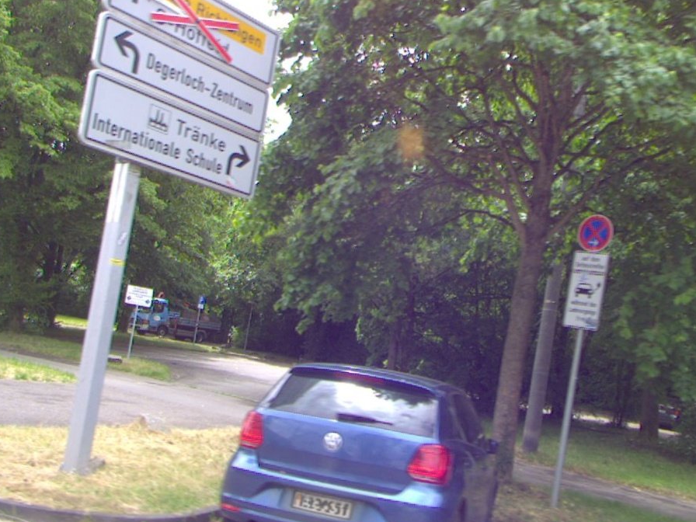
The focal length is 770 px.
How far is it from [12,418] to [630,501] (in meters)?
8.64

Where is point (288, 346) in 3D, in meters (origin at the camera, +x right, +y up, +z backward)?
(-3.72, -5.25, -48.35)

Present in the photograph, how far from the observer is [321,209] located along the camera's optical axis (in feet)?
27.3

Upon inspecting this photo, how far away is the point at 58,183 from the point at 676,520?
20.0 metres

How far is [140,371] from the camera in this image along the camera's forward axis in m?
20.4

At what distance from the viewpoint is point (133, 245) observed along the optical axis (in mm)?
37344

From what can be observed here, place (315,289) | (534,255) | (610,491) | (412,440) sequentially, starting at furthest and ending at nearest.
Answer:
(610,491) > (534,255) > (315,289) > (412,440)

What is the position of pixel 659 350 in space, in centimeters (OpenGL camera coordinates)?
(324, -89, -773)

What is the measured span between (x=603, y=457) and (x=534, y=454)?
227 centimetres

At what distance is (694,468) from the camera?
1532 centimetres

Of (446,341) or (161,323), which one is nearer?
(446,341)

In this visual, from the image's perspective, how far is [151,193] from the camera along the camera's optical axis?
73.7ft

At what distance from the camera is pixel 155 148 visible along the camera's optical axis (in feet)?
22.2

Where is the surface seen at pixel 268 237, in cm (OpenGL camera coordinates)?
(-103, 29, -1022)

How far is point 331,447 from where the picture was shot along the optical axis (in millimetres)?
4882

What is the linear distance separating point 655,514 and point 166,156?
7.24 m

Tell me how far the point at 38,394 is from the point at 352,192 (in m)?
7.64

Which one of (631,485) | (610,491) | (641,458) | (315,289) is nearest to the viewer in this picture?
(315,289)

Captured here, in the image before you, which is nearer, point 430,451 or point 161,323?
point 430,451

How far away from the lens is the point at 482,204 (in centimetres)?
1335

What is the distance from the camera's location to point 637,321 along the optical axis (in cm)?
874

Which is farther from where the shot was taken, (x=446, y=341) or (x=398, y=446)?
(x=446, y=341)

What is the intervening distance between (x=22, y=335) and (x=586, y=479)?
20.4 metres
